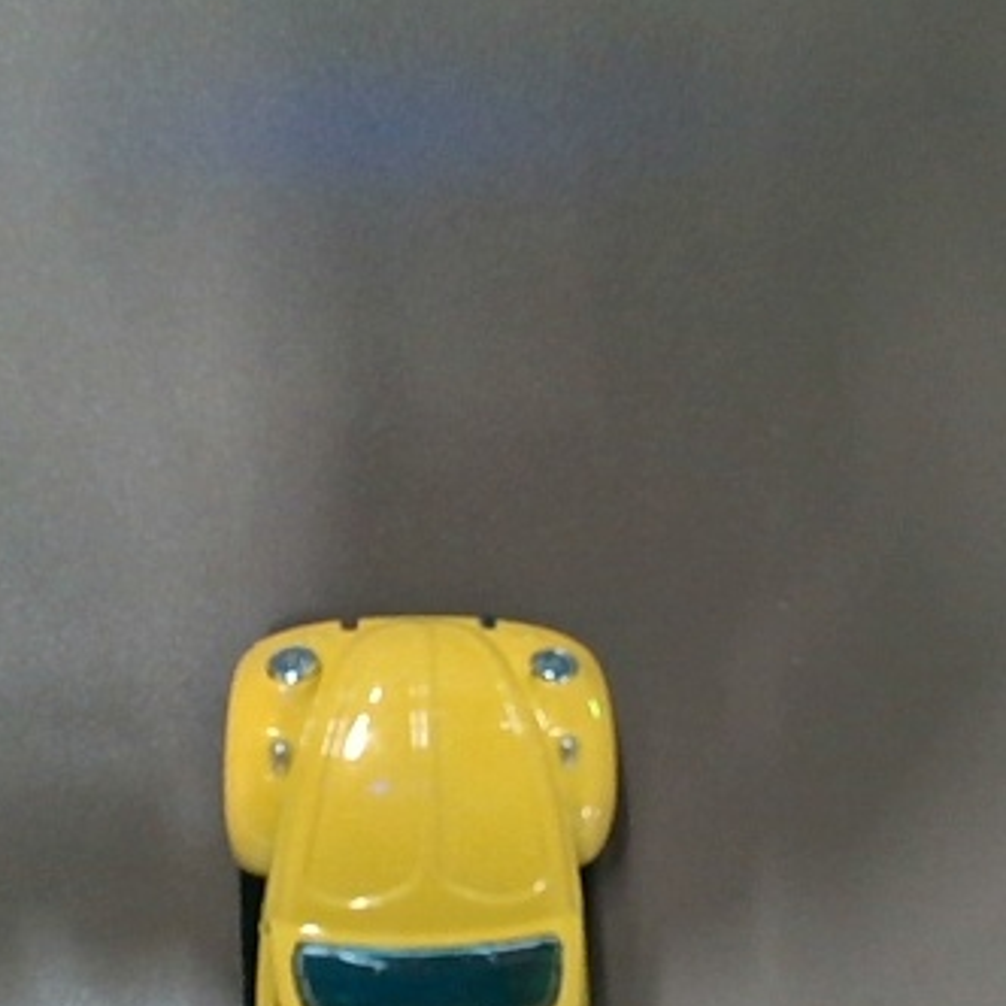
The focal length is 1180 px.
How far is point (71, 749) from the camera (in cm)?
15.5
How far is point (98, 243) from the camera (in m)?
0.146
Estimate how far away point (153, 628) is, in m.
0.154
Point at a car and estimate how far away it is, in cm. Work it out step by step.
Position in the image: (416, 968)
Endpoints: (249, 1001), (589, 1001)
Size in the image = 589 - 249 = 340 px
Real size ~ 4.0 cm
Distance from the camera = focal length * real size / size in the image = 1180 * 4.0 / 340 = 13.9 cm
